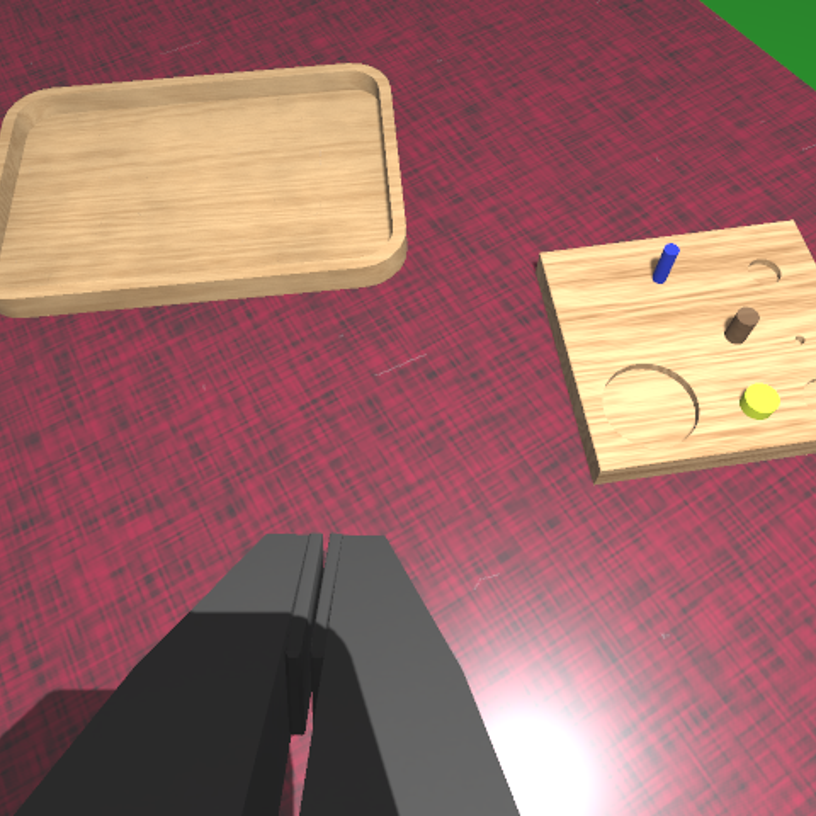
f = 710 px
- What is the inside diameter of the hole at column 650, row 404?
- around 0.045 m
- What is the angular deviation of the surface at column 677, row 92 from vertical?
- around 90°
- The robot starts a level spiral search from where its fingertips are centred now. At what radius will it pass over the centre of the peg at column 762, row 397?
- around 0.208 m
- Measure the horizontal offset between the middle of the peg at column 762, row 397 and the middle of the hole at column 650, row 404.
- around 0.049 m
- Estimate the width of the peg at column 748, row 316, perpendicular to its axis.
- around 0.010 m
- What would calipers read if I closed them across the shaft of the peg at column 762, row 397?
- around 0.015 m
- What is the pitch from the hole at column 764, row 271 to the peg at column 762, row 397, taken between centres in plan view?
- around 0.080 m
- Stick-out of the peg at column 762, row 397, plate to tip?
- around 0.007 m
